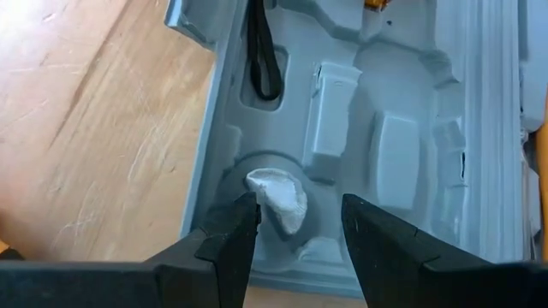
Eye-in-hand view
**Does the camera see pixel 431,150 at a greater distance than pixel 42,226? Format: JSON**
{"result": true}

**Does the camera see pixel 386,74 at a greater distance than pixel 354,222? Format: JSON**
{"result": true}

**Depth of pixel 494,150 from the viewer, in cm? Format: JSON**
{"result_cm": 13.1}

